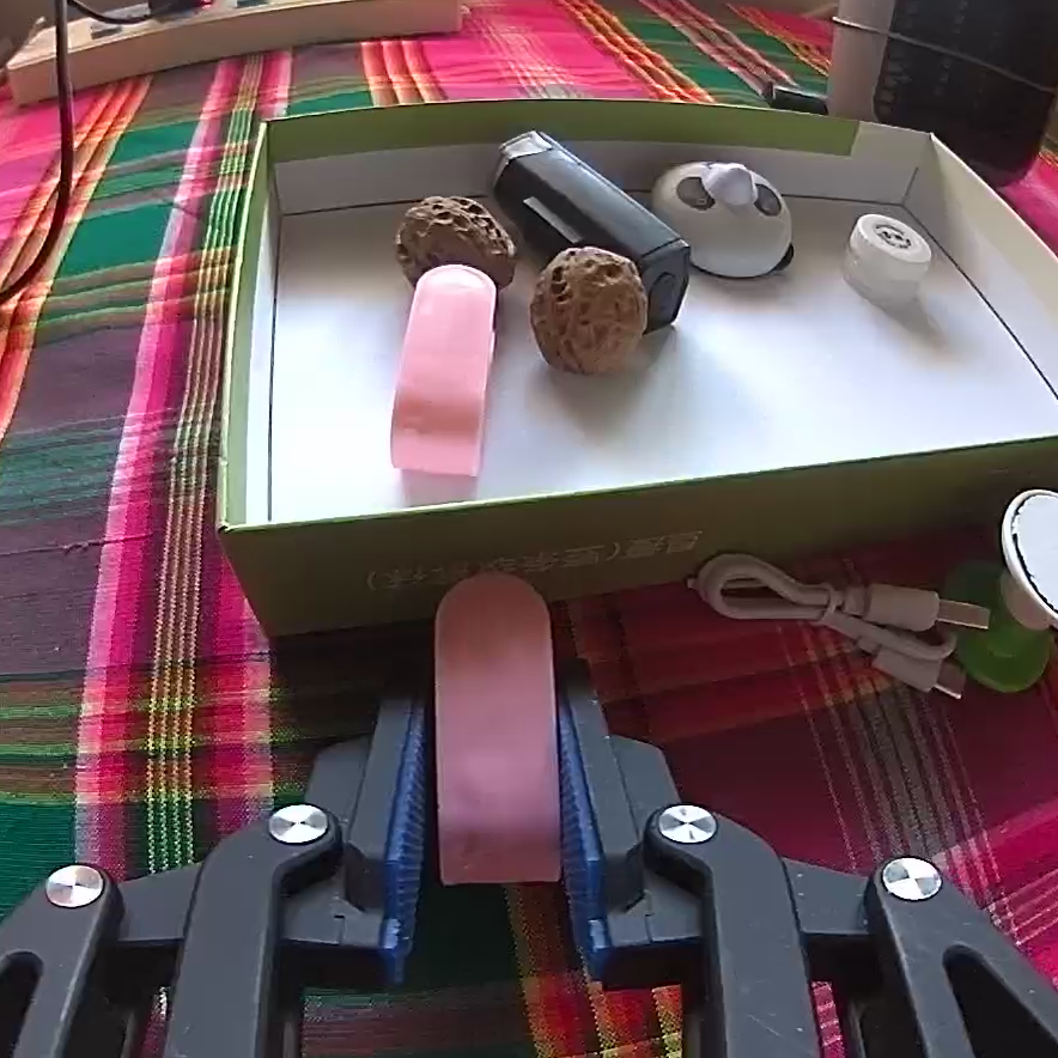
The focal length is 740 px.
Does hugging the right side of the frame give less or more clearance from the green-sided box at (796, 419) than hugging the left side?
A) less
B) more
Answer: A
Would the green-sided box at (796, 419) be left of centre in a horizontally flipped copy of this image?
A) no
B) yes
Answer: B
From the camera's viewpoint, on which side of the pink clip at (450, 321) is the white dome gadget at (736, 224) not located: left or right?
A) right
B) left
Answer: B
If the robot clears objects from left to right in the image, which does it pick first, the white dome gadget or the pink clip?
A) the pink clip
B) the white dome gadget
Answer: A
